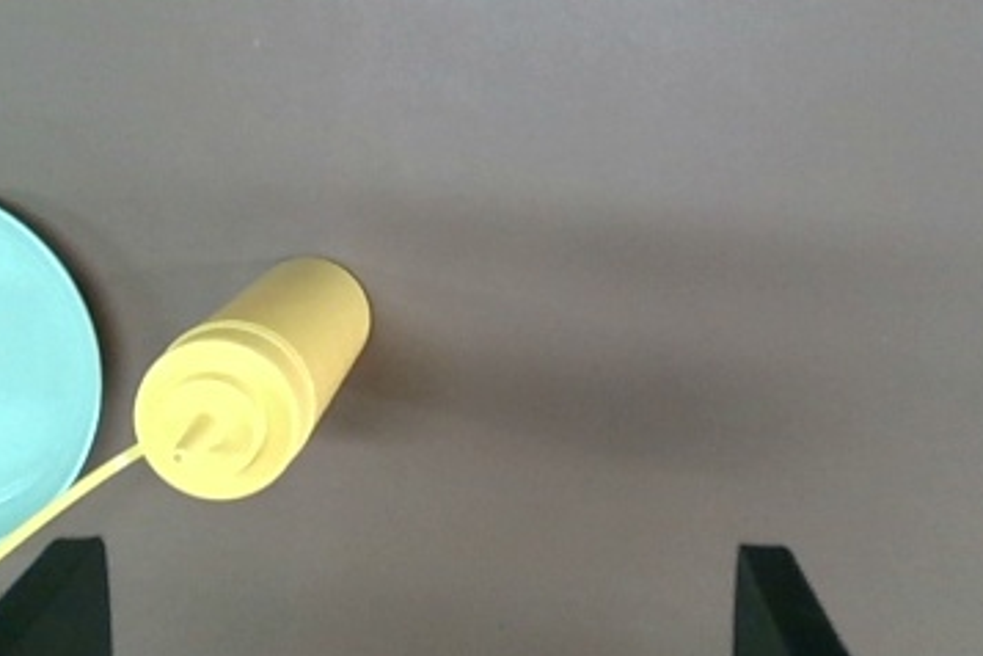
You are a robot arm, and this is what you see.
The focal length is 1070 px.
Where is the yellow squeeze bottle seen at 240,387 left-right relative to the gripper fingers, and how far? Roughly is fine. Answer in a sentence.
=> With respect to the gripper tips, the lateral displacement of the yellow squeeze bottle seen at 240,387 is 3 inches to the left.
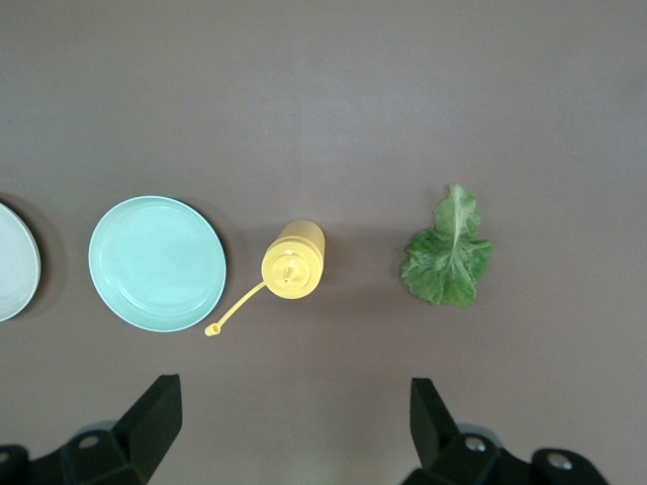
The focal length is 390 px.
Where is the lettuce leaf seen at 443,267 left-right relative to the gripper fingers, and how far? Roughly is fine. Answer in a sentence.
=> With respect to the gripper tips, the lateral displacement of the lettuce leaf seen at 443,267 is 7 inches to the right.
